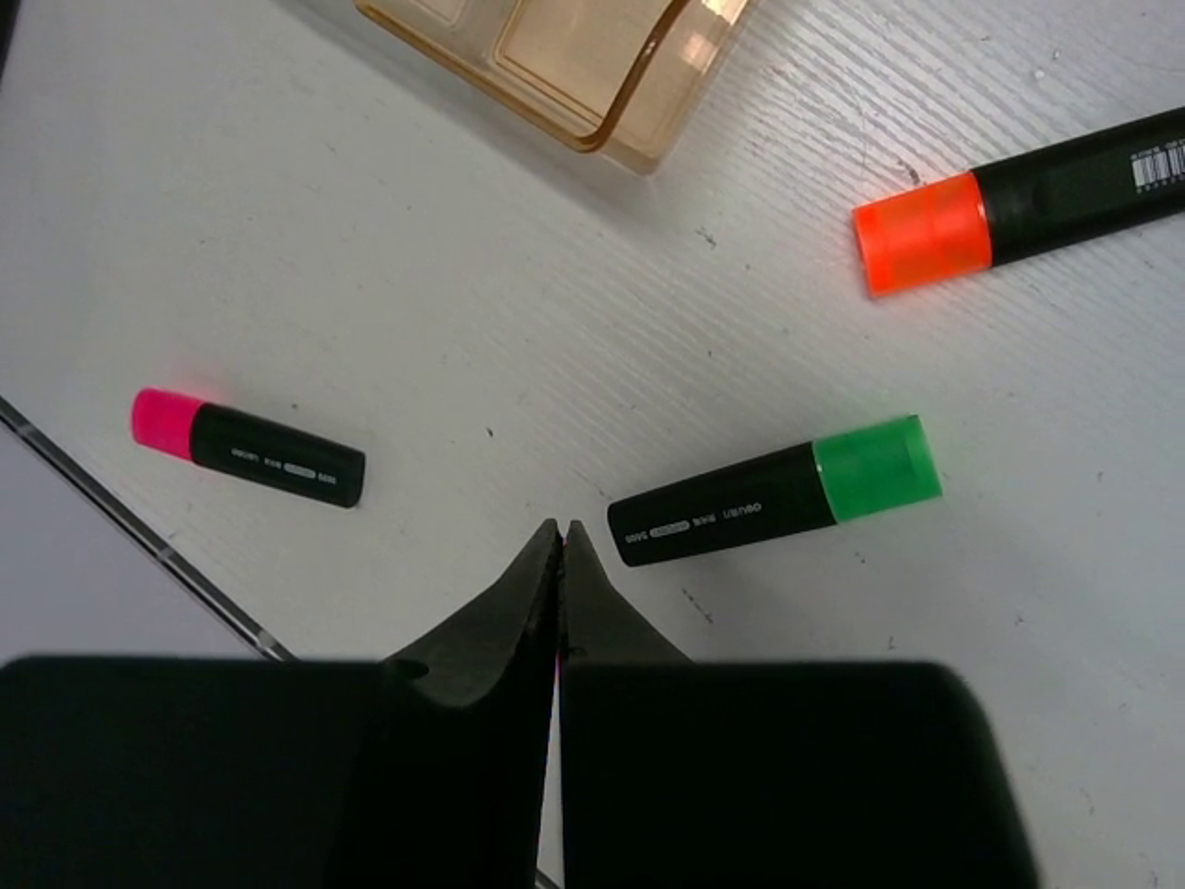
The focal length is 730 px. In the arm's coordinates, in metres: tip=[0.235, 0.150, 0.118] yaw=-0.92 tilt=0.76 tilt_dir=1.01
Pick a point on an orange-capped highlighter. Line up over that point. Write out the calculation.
Orange-capped highlighter: pixel (1080, 189)
Going straight down, the gripper lands at: (673, 449)
Offset right in the picture: about 0.109 m
Offset up in the picture: about 0.078 m
Picture right, in the arm's axes = (cos(yaw), sin(yaw)) = (cos(-0.92), sin(-0.92)) = (0.606, -0.796)
Picture up, in the arm's axes = (-sin(yaw), cos(yaw)) = (0.796, 0.606)
Move = offset right * picture right + offset up * picture up = 0.109 * (0.606, -0.796) + 0.078 * (0.796, 0.606) = (0.128, -0.039) m
Target = tip + move = (0.235, 0.150) + (0.128, -0.039) = (0.363, 0.111) m
Distance to move = sqrt(0.128^2 + (-0.039)^2) = 0.134 m
Already lined up (within 0.02 m)? 0.134 >= 0.02, so no
